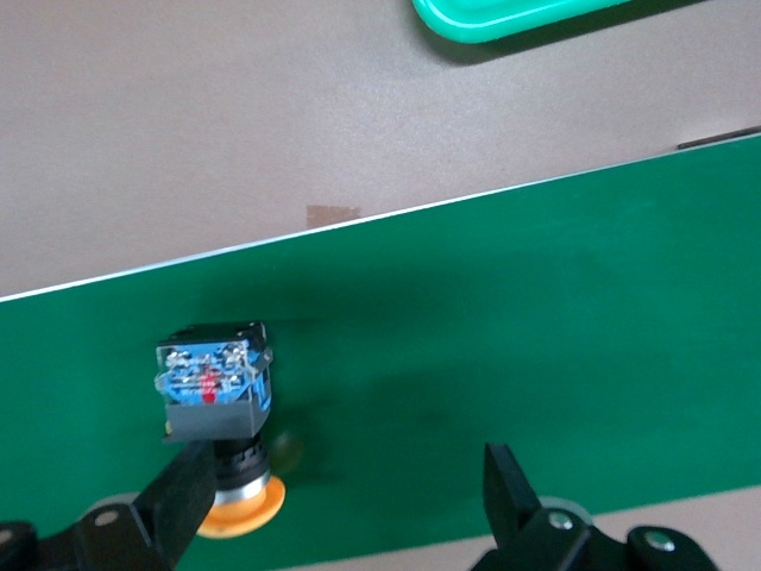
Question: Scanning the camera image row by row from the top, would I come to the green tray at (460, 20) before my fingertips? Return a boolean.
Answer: True

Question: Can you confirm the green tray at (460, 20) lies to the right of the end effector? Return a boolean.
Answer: True

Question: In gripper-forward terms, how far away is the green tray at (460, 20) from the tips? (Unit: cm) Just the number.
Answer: 6.7

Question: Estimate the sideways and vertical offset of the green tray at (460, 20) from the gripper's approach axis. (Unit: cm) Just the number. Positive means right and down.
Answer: (4.7, -17.6)

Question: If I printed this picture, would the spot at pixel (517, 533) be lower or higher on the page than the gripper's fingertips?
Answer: Lower

